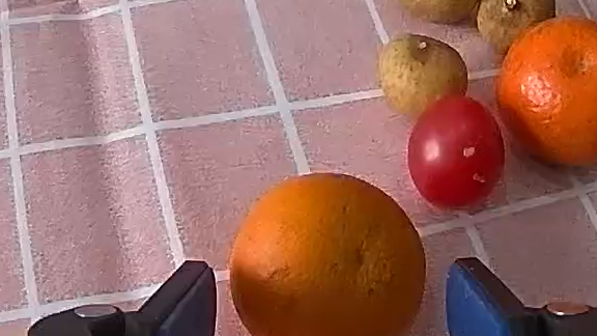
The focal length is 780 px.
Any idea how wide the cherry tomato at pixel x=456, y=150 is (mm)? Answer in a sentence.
My estimate is 26 mm.
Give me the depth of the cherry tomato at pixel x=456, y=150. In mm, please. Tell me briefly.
About 193 mm from the camera.
